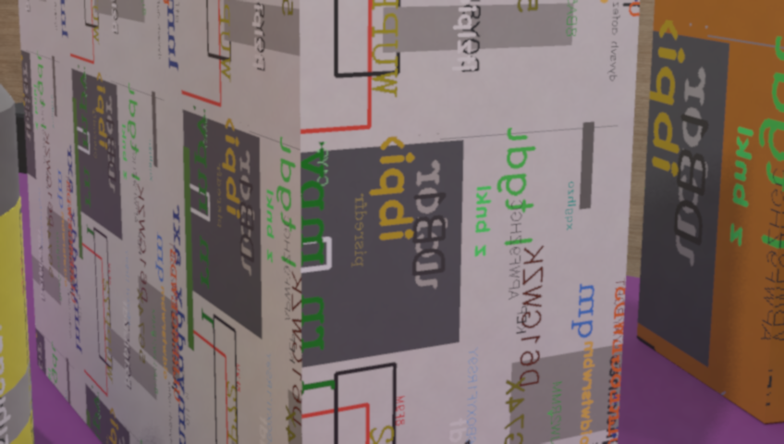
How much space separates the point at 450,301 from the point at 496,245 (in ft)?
0.037

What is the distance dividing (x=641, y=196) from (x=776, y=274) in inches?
89.74

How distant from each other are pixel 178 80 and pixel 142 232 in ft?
0.128

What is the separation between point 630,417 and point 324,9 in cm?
16.7

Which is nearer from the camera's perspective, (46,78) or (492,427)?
(492,427)

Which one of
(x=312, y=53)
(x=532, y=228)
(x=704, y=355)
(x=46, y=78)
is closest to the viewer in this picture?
(x=312, y=53)

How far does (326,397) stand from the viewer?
189mm

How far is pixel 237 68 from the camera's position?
0.647 ft

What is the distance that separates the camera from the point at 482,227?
0.196m

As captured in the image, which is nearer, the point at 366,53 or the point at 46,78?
the point at 366,53

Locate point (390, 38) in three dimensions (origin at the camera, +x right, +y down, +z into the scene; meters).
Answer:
(0.000, -0.026, 0.183)

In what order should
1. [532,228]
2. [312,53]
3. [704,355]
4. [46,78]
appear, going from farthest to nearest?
[704,355], [46,78], [532,228], [312,53]

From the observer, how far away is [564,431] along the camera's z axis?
0.212m

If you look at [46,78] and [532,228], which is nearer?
[532,228]

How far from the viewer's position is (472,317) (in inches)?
7.83

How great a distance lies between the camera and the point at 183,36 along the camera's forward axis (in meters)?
0.217

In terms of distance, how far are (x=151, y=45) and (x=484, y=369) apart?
0.278ft

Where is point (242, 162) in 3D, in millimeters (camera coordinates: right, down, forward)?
(-23, -9, 199)

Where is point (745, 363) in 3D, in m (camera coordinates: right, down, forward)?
(0.085, 0.034, 0.312)

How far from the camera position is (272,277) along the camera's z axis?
193 mm

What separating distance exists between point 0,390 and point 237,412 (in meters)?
0.052

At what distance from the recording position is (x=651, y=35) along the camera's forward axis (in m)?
2.472

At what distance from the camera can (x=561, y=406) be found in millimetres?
211
